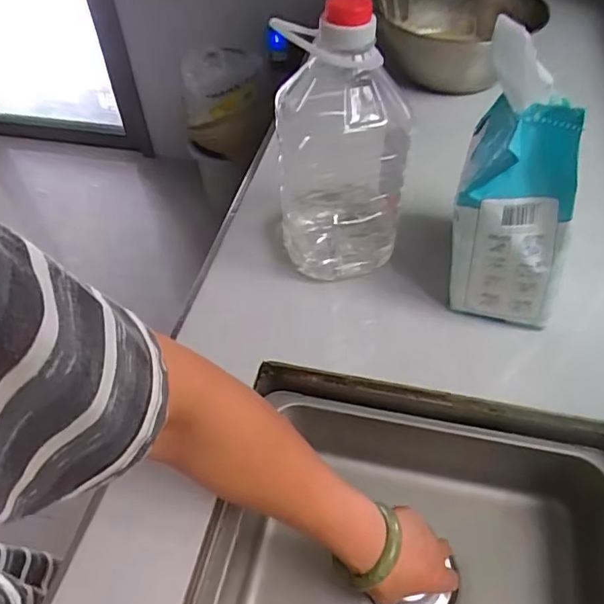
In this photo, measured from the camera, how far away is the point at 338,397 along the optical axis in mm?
541

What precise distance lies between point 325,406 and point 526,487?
228 millimetres

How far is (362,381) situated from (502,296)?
165 millimetres

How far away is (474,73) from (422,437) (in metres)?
0.597

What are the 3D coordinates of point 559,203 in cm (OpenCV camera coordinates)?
(22.2, -8.5, 46.0)

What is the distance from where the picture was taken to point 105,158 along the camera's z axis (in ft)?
5.542

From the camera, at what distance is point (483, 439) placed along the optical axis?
1.709ft

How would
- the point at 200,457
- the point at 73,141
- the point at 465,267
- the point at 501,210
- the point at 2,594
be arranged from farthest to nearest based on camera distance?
the point at 73,141 → the point at 465,267 → the point at 501,210 → the point at 2,594 → the point at 200,457

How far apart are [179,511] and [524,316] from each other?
37.5 centimetres

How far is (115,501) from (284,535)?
0.175m

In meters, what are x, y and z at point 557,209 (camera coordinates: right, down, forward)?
(0.223, -0.081, 0.466)

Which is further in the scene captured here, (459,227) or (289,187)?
(289,187)

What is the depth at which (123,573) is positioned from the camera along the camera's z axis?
1.392 ft

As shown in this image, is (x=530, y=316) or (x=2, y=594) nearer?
(x=2, y=594)

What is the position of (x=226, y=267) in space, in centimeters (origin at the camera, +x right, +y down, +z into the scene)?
(-8.8, -4.0, 63.3)

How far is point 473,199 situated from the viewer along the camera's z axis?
1.562ft

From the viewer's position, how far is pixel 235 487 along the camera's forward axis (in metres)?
0.362

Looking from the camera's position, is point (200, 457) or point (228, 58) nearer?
point (200, 457)

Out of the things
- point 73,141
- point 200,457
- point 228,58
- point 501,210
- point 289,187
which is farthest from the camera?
point 73,141

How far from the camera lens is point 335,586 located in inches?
19.94

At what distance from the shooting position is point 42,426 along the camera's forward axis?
22.6 cm

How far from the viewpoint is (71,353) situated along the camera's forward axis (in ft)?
0.715

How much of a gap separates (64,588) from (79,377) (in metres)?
0.283
